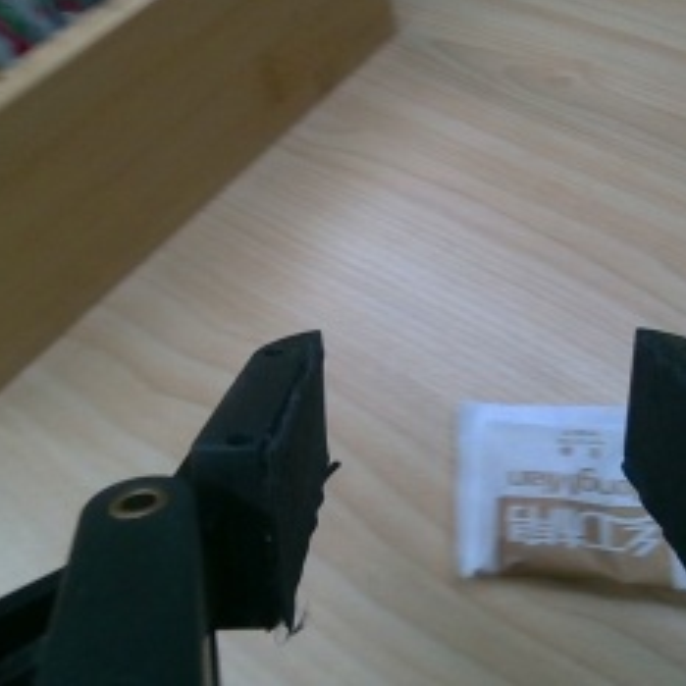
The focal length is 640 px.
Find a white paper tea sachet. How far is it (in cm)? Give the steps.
Location: (566, 510)
Endpoints: (576, 575), (580, 408)
Apparent size = √((580 - 576)² + (575 - 408)²) = 167 px
Real size ≈ 4.7 cm
Depth = focal length · real size / apparent size = 640 · 4.7 / 167 = 18.0 cm
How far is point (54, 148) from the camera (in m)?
0.189
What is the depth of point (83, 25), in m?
0.186
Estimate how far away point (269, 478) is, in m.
0.070
